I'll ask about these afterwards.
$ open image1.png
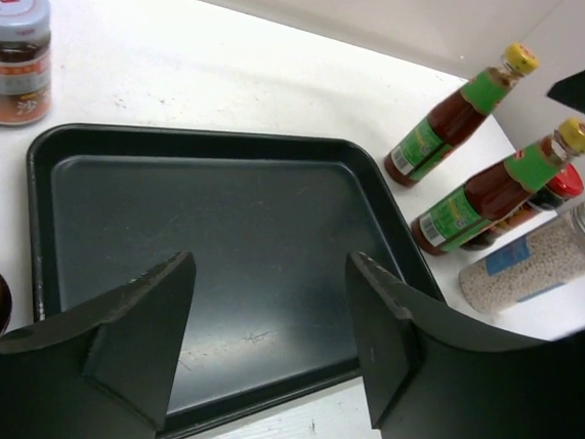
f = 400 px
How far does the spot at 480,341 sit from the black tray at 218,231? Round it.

0.29 m.

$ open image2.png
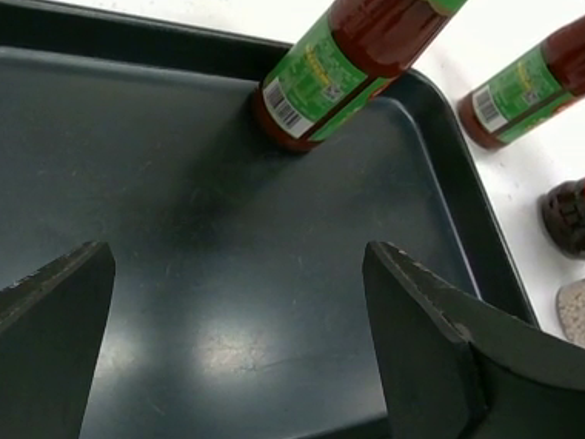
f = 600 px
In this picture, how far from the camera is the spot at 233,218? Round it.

0.32 m.

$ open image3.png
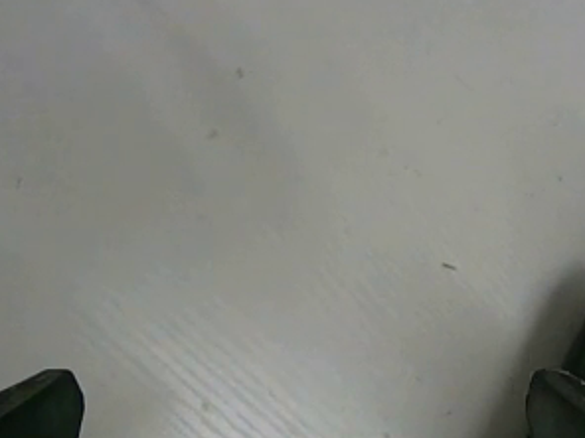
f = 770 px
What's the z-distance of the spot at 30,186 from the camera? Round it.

0.23 m.

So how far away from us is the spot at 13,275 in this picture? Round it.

0.22 m.

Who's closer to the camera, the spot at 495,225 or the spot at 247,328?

The spot at 247,328.

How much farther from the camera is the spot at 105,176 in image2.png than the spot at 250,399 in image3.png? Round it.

0.05 m.

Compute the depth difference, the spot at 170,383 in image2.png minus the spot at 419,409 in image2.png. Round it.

0.16 m.

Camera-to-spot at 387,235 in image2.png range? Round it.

0.39 m.

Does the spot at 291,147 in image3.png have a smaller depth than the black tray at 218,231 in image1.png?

Yep.

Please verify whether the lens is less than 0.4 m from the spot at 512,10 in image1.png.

Nope.

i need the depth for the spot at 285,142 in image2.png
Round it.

0.36 m.

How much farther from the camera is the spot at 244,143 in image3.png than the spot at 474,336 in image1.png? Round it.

0.19 m.

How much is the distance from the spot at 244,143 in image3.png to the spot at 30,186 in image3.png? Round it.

0.07 m.

